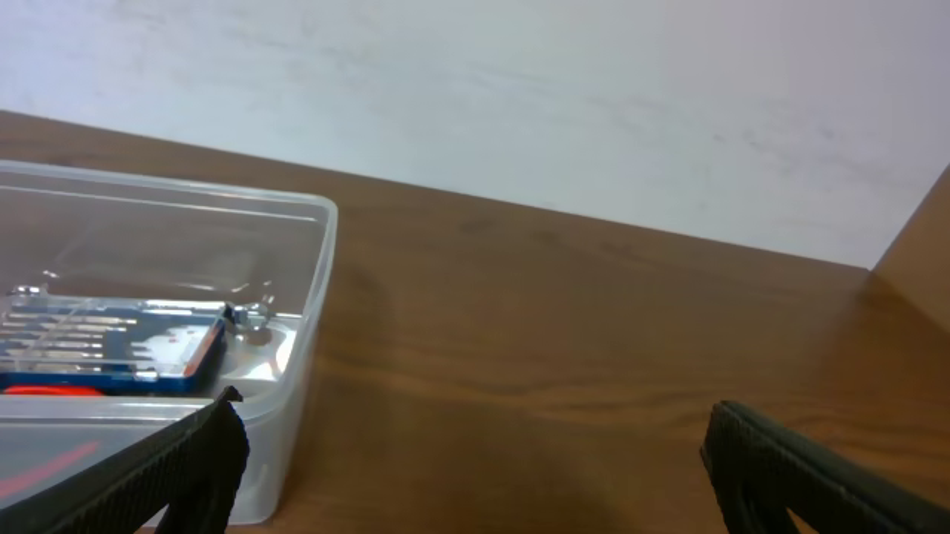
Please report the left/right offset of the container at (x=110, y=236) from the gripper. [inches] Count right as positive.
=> -9.7
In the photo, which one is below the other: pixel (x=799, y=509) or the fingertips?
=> pixel (x=799, y=509)
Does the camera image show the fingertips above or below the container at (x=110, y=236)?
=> below
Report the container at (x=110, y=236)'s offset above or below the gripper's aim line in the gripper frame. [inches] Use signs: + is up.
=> -1.8
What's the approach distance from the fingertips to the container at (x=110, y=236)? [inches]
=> 9.0
